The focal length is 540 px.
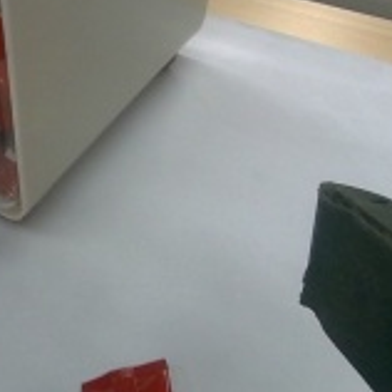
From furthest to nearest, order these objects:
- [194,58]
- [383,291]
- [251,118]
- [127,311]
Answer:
[194,58] > [251,118] > [127,311] > [383,291]

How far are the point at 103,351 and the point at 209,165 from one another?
99mm

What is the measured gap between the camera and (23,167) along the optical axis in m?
0.163

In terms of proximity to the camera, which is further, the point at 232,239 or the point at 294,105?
the point at 294,105

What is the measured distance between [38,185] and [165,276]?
0.182 ft

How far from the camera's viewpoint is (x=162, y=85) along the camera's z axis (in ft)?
0.900

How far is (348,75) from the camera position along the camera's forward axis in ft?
0.998

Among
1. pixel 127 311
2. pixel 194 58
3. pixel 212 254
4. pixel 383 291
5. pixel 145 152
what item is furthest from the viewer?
pixel 194 58

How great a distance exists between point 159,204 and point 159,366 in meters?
0.073

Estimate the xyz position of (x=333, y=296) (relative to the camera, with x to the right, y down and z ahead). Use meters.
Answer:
(0.023, 0.017, 0.098)

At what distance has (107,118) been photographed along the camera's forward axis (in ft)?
0.704

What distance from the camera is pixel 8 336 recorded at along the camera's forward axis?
16.8 centimetres

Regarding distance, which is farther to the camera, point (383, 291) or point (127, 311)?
point (127, 311)

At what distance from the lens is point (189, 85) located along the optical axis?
278mm

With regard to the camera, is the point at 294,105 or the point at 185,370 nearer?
the point at 185,370

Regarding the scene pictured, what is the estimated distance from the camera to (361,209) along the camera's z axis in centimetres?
9.3

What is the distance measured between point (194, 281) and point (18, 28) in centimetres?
10.7

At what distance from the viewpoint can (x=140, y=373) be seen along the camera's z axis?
0.160 m

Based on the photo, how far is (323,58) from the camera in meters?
0.313

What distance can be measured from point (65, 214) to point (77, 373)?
6.5 cm

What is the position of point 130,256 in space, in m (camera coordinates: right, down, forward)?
(-0.025, 0.022, 0.198)

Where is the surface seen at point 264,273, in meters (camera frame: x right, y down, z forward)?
(0.023, 0.028, 0.204)

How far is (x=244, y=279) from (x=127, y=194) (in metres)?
0.057
